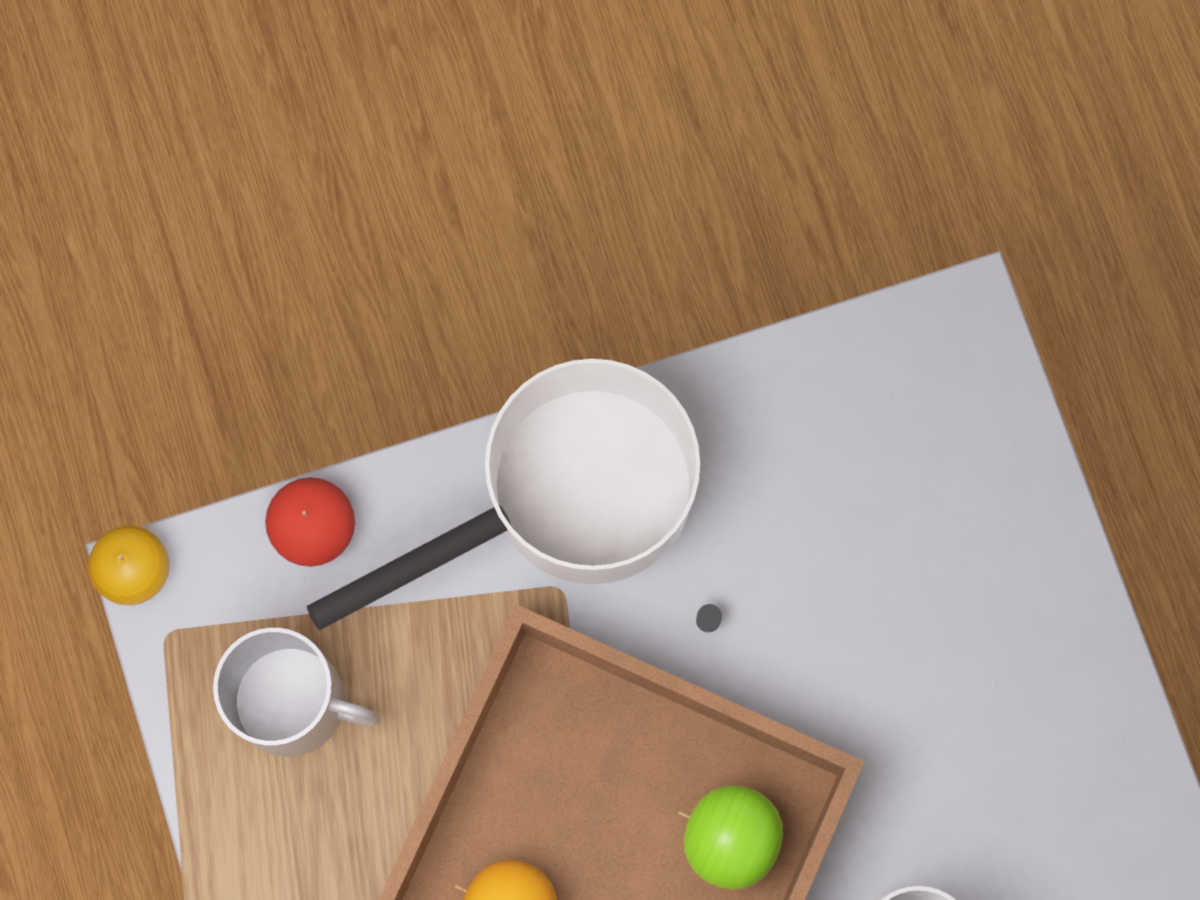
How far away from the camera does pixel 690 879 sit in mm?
2047

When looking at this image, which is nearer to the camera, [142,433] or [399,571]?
[399,571]

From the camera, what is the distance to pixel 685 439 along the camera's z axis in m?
2.072

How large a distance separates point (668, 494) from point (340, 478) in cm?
27.2

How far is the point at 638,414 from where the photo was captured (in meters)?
2.122

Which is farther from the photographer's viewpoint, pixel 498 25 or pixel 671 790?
pixel 498 25

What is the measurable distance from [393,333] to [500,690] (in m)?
0.927

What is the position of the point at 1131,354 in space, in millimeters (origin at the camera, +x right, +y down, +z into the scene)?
(609, -109, 2925)

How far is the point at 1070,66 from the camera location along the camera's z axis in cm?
299.4

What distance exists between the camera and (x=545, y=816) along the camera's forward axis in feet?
6.747

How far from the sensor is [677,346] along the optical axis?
2926 mm

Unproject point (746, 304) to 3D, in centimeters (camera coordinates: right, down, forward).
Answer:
(16.8, -16.7, 293.6)

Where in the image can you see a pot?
(567, 483)

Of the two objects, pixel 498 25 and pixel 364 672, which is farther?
pixel 498 25

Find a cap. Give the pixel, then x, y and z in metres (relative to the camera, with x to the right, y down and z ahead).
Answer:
(708, 618), at (0.088, 0.137, 2.069)

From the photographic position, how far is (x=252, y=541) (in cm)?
210.4

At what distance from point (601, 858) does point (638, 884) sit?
0.118 feet

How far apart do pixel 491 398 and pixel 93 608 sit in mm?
506

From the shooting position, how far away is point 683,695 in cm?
200.4
